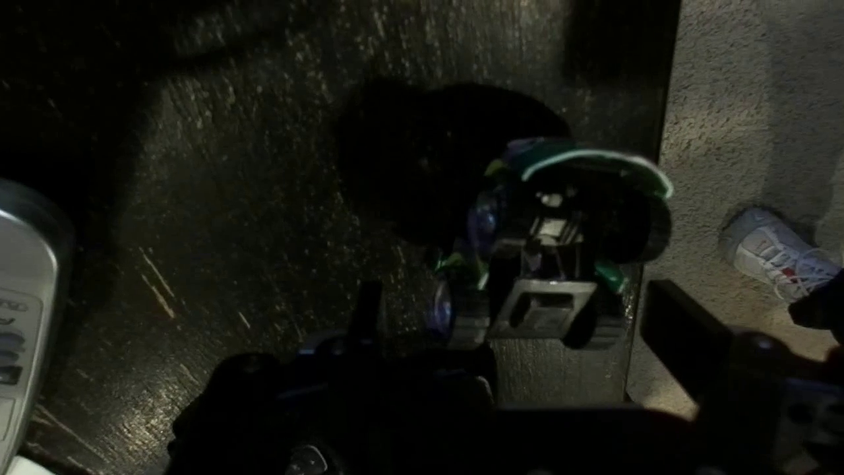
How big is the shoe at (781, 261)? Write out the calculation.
Actual span ≈ 16.3 cm
Edge pixels: (730, 222), (815, 287)
Apparent span = √((815 − 730)² + (287 − 222)²) = 107 px
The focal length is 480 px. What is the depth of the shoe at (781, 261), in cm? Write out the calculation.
Depth = focal length × actual span / apparent span = 480 × 16.3 / 107 = 73.1 cm
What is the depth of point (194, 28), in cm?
13.0
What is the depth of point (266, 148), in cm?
15.3
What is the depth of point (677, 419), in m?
0.093
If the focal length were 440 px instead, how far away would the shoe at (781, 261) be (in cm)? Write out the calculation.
Depth = focal length × actual span / apparent span = 440 × 16.3 / 107 = 67.0 cm
